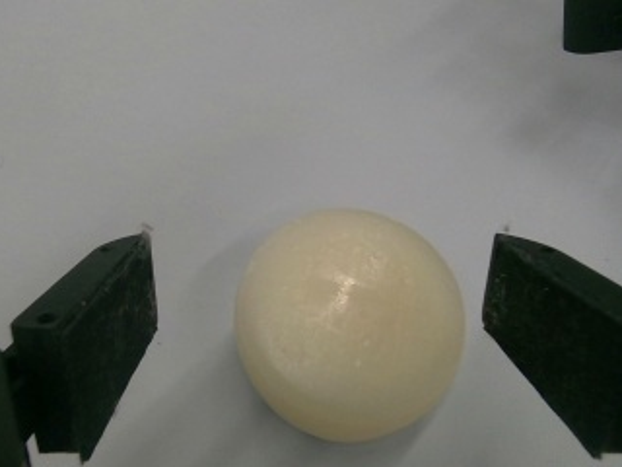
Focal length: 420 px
Next: the surface at column 74, row 347 or the cream ball near column 350, row 323, which is closer to the camera?
Answer: The surface at column 74, row 347.
Would you say the surface at column 465, row 372 sits under 20 cm away from the camera?
Answer: Yes.
What distance is the surface at column 502, row 287 from the camera at?
Answer: Roughly 9.4 cm.
What's the distance from my viewpoint to the surface at column 70, row 181?
Answer: Roughly 17.1 cm.
